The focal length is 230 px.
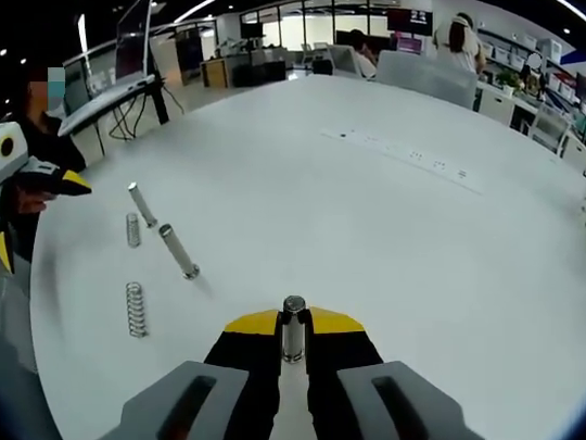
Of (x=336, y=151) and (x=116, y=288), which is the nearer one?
(x=116, y=288)

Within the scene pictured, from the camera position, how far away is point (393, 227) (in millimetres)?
225

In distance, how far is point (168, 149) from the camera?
0.418m

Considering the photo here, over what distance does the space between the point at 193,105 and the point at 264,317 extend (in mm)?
4252

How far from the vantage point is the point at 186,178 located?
320 mm

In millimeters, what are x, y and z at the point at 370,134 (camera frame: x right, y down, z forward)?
(150, -163, 403)

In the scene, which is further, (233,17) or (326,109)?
(233,17)

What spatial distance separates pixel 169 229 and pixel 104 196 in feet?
0.951

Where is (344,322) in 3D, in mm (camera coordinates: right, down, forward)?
(23, 46, 94)

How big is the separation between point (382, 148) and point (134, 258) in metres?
0.398

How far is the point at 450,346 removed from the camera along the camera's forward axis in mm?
128

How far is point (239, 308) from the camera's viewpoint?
0.562 feet

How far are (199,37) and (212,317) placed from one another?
20.894 feet

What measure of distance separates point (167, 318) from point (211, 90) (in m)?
5.186

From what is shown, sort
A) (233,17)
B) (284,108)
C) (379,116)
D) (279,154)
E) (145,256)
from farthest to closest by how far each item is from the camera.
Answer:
(233,17), (284,108), (379,116), (279,154), (145,256)

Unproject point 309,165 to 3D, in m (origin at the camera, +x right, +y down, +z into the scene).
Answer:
(0.024, -0.078, 0.323)

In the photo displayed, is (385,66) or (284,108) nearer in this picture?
(284,108)

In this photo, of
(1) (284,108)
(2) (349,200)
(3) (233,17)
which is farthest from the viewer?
(3) (233,17)

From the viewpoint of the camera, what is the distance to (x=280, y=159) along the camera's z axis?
34.1cm

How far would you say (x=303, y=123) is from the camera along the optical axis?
17.94 inches

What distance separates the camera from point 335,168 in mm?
314

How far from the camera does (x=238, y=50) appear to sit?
4081 mm

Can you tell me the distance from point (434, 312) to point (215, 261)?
201 millimetres
